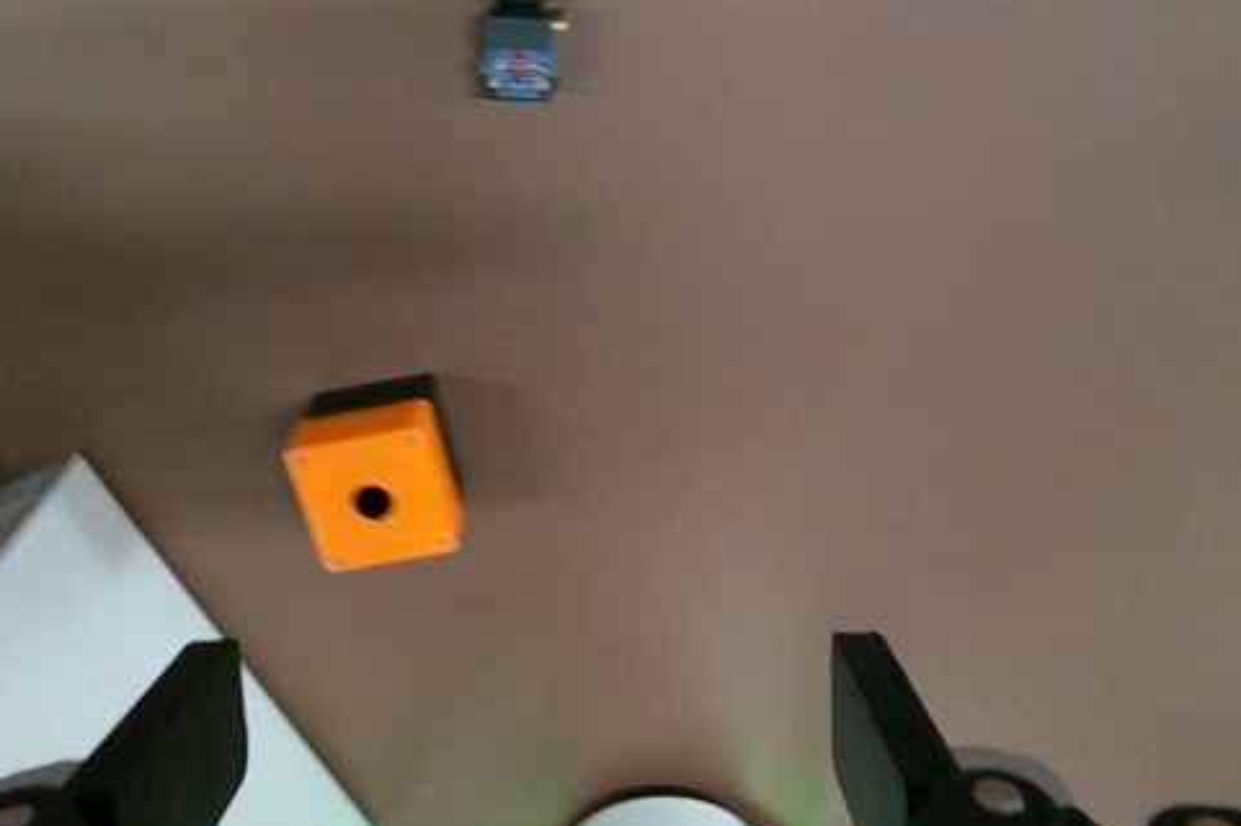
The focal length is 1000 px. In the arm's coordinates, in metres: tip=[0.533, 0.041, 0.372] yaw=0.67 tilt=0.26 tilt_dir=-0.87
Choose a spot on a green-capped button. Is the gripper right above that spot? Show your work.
Green-capped button: at (517, 1)
Spot straight below the gripper: (568, 134)
Error right in the image ≈ -0.023 m
Error up in the image ≈ 0.069 m
Image right, in the arm's axes = (cos(yaw), sin(yaw)) = (cos(0.67), sin(0.67)) = (0.784, 0.621)
Image up, in the arm's axes = (-sin(yaw), cos(yaw)) = (-0.621, 0.784)
Move = error right × image right + error up × image up = -0.023 × (0.784, 0.621) + 0.069 × (-0.621, 0.784) = (-0.061, 0.040) m
Target = tip + move = (0.533, 0.041) + (-0.061, 0.040) = (0.472, 0.081) m
Length of the move = √((-0.061)² + 0.040²) = 0.073 m
Lined up (within 0.02 m)? 0.073 ≥ 0.02, so no
